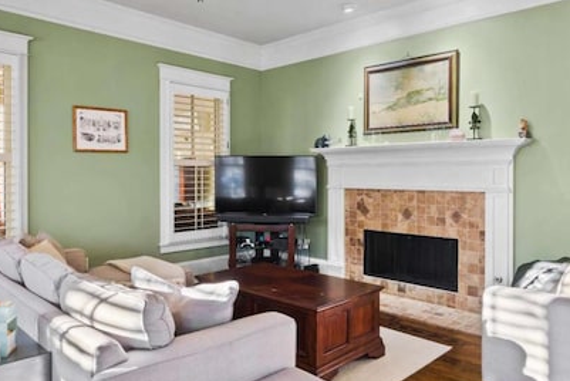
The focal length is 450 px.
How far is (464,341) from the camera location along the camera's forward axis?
12.0 ft

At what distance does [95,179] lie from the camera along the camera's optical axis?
4.48 meters

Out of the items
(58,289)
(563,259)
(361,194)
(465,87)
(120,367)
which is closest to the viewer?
(120,367)

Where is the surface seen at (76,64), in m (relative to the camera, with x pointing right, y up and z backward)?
(-2.04, 1.23, -4.32)

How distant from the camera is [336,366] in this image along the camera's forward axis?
2995 mm

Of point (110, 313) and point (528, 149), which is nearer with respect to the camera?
point (110, 313)

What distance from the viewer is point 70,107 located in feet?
14.1

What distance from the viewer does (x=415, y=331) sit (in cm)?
387

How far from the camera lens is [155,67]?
491 cm

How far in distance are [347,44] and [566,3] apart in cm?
214

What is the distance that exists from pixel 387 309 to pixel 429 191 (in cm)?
124

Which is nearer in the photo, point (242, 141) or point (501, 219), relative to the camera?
point (501, 219)

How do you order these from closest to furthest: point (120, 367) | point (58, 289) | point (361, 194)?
point (120, 367), point (58, 289), point (361, 194)

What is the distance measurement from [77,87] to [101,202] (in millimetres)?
1156

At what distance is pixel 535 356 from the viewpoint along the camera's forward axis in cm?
249

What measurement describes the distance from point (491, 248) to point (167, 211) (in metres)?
3.34

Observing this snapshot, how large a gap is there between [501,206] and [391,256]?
1.29 m

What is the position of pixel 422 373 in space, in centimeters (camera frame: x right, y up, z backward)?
(93, -123, -310)

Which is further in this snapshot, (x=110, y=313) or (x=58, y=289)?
(x=58, y=289)

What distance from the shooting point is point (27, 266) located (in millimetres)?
2268

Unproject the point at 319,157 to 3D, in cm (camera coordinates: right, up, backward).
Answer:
(41, 41, -551)

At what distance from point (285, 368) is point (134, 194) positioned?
3.25m

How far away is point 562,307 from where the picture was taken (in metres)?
2.39
